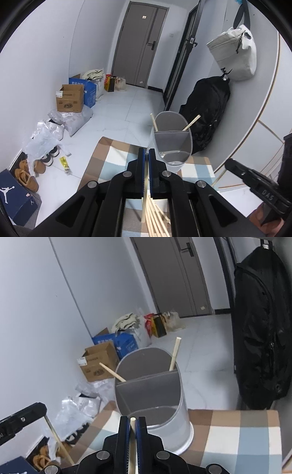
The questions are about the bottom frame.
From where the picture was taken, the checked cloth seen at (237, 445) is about 9.4 in away.
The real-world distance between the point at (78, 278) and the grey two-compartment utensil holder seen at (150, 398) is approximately 56.6 in.
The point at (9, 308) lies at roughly 29.6 in from the camera.
